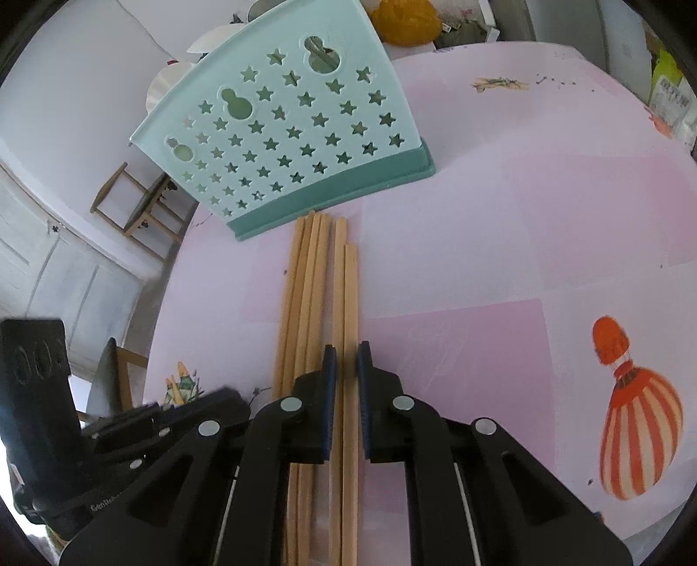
<question>What's the distance to the surface at 196,92 from the camera position (cm)? Tell me briefly.</question>
<answer>11.0 centimetres or so.</answer>
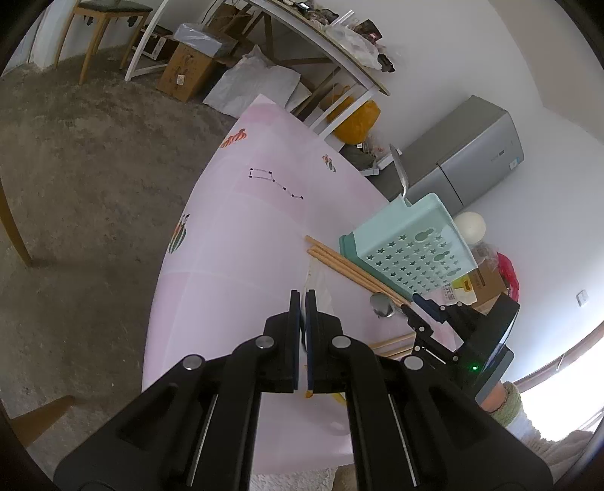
<question>What's the distance to the surface at 147,215 from the camera position (cm)? Tell me briefly.</question>
<answer>59.2 centimetres or so.</answer>
